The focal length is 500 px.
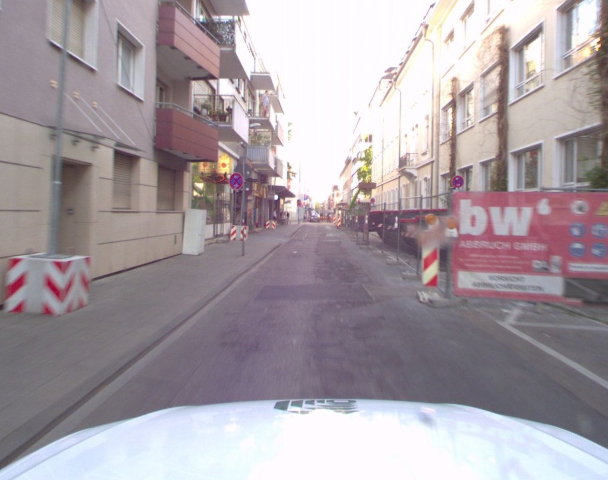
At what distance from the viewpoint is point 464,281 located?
28.5ft

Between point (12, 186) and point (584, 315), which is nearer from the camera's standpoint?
point (12, 186)

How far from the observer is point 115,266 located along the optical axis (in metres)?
11.2

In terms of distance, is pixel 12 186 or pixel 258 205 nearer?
pixel 12 186

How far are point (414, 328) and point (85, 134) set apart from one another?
700cm

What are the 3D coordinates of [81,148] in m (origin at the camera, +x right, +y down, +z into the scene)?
(-4.19, -1.71, 9.42)

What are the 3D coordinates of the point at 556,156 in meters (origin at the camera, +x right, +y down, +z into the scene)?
(7.68, -2.52, 15.06)

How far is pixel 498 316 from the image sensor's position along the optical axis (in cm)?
822

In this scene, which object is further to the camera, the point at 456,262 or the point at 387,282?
the point at 387,282

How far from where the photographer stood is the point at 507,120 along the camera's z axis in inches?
741

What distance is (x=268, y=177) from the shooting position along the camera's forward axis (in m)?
39.7

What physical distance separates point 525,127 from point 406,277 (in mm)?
8694

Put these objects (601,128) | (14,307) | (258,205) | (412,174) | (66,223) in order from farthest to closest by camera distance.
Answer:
(258,205) > (412,174) > (601,128) > (66,223) > (14,307)

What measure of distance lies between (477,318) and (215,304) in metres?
4.56

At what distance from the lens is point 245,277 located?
44.1 feet

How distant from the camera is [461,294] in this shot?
8661 mm

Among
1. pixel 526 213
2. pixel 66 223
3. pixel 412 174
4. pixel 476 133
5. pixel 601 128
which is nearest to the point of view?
pixel 526 213

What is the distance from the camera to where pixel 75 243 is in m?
9.96

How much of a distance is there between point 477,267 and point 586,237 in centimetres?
174

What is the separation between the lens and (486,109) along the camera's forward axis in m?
21.8

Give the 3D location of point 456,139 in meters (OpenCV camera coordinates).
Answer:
(7.98, -5.22, 25.94)

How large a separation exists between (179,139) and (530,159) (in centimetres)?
1341

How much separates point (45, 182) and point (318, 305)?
4978 millimetres
